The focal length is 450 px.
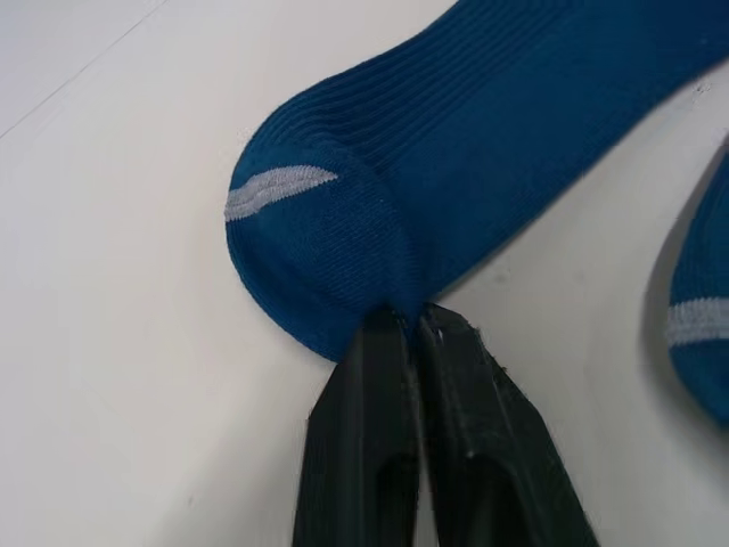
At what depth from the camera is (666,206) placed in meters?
0.104

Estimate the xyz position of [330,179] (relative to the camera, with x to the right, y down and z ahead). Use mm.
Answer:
(-8, -21, 107)

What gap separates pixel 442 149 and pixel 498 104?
0.021 meters

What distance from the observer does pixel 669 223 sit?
10.1 cm

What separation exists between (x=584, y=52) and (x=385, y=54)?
55 millimetres

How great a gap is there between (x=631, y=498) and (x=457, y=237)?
0.197 ft

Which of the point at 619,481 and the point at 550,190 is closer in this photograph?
the point at 619,481

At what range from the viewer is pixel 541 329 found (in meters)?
0.096

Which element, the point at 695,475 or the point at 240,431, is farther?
the point at 240,431

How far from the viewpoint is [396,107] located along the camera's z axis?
0.407 ft

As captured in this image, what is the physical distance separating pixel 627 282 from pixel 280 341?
79 millimetres

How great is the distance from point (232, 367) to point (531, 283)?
0.072 meters

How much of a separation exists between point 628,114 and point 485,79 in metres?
0.038

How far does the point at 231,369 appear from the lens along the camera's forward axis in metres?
0.108

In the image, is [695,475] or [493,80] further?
[493,80]

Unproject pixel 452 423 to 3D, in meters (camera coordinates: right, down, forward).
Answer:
(0.012, 0.021, 0.062)

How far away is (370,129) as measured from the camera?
0.121m

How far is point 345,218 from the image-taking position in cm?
10.2

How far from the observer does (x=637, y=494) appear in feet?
0.258

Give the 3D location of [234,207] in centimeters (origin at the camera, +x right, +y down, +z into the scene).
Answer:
(-3.1, -1.5, 10.9)

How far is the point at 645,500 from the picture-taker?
78 mm
